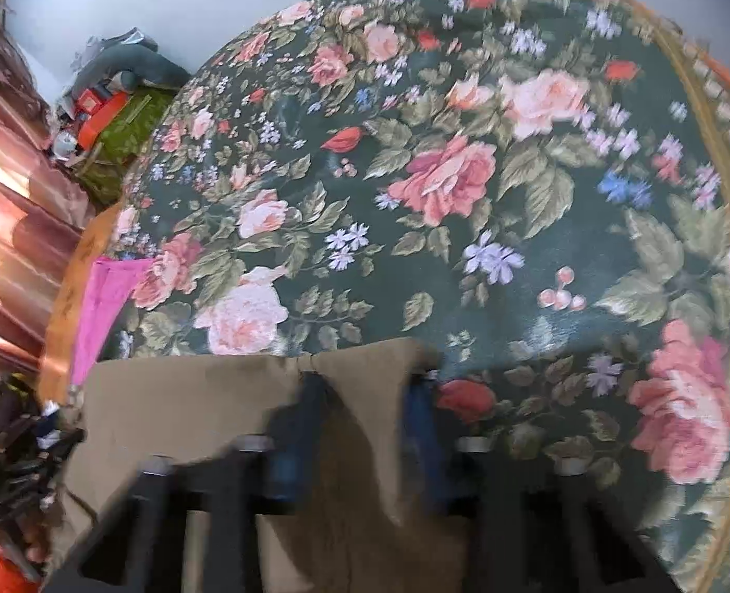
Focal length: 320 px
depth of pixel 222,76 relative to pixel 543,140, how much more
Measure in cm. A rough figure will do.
Approximately 23 cm.

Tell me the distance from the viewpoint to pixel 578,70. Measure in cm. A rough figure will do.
Approximately 13 cm.

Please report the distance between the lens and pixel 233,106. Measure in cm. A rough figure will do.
Approximately 35 cm.

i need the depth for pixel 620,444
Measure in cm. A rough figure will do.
Approximately 8 cm.

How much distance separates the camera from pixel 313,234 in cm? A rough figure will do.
Approximately 18 cm.

